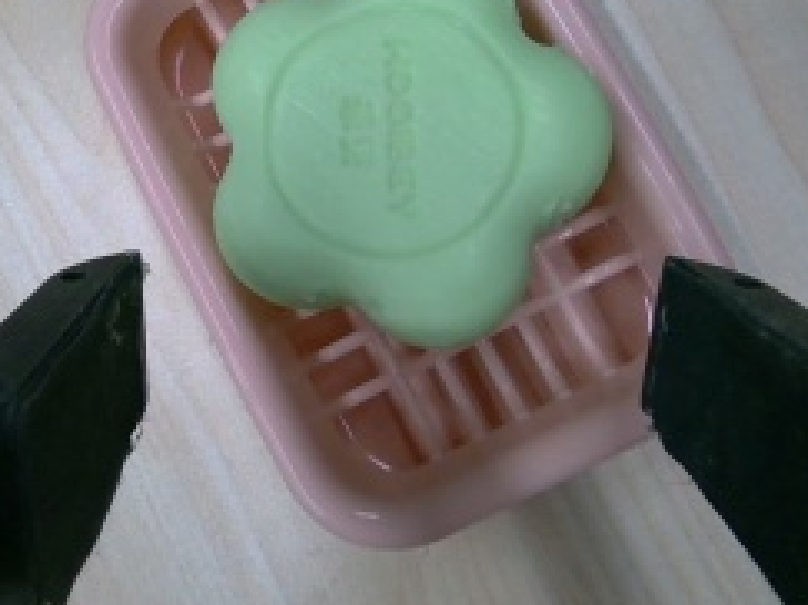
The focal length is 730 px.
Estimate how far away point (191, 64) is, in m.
0.143
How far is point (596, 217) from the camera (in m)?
0.136
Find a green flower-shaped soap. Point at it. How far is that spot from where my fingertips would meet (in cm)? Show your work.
Where the fingertips would meet: pixel (381, 284), depth ≈ 11.2 cm
Green flower-shaped soap: pixel (417, 124), depth ≈ 10.8 cm
Forward = object depth - fingertip depth = 10.8 - 11.2 = -0.4 cm
Right of the fingertips ≈ 0.5 cm
Down from the fingertips ≈ -2.4 cm
Straight-line distance = √(forward² + right² + down²) = √((-0.4)² + 0.5² + (-2.4)²) = 2.5 cm
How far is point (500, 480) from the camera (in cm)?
12.3
